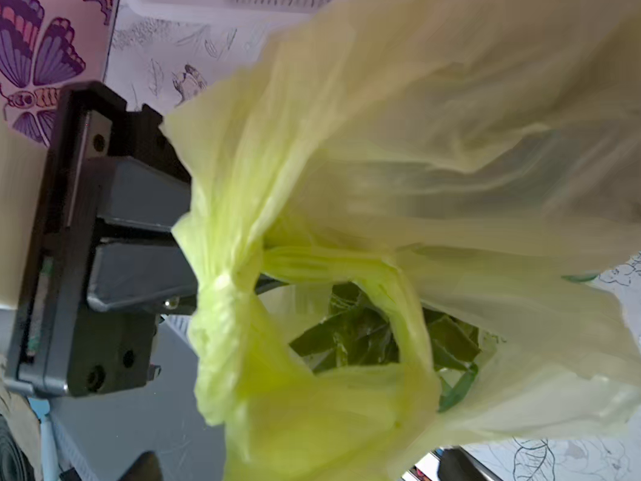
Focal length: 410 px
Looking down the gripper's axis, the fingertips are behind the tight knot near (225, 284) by 1.4 centimetres.
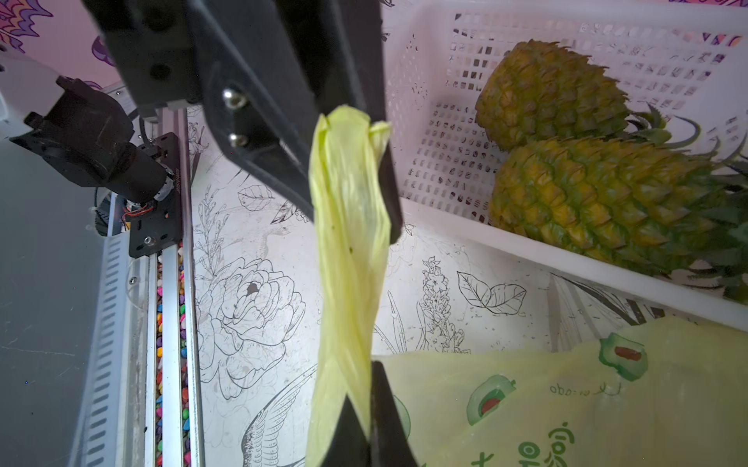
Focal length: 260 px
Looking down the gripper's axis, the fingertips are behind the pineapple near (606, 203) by 10.2 centimetres.
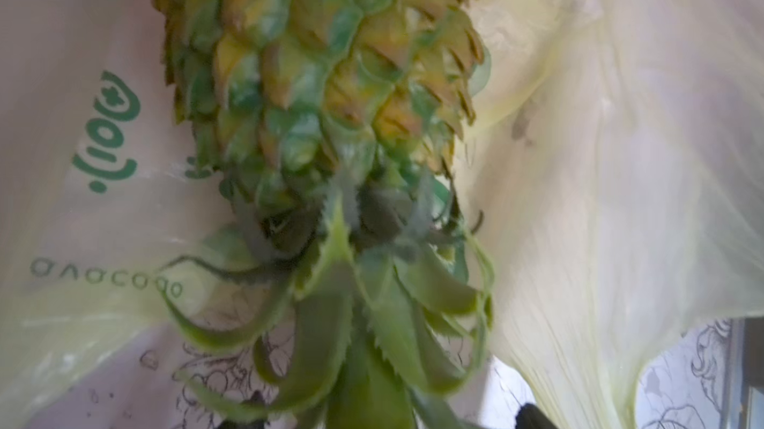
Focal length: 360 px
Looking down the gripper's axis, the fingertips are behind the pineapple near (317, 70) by 2.9 centimetres.
